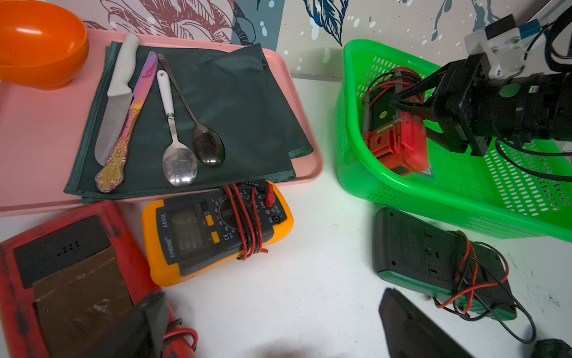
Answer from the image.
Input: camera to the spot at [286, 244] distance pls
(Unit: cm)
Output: About 27.0 cm.
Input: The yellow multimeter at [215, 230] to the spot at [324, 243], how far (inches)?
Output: About 5.5 in.
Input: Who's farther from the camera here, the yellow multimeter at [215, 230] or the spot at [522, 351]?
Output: The spot at [522, 351].
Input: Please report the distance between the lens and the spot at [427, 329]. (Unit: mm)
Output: About 74 mm.
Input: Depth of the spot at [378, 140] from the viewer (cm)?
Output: About 29.4 cm.
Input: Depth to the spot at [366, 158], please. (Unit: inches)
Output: About 9.8 in.
